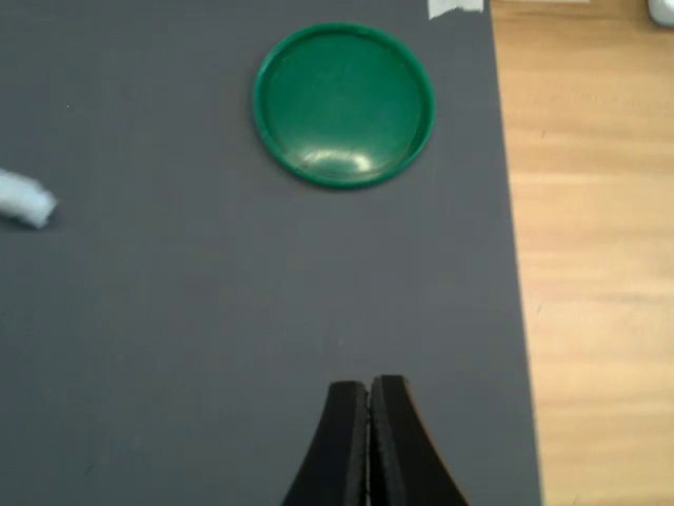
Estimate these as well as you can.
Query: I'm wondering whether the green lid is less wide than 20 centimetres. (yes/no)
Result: Yes
